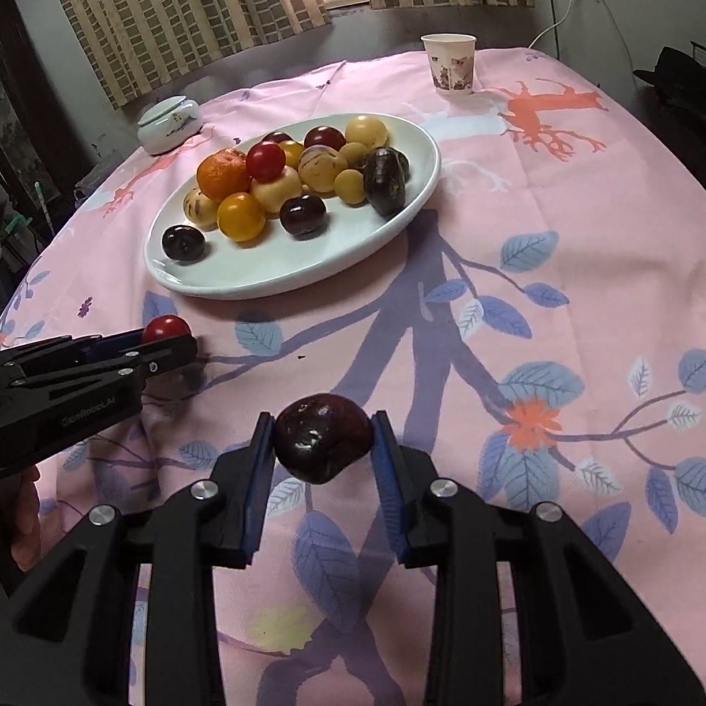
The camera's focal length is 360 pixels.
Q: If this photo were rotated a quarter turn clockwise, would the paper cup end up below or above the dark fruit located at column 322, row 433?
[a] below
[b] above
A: a
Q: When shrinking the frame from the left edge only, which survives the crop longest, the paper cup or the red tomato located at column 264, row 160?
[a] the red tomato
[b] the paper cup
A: b
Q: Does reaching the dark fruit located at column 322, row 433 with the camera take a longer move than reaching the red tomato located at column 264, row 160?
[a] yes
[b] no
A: b
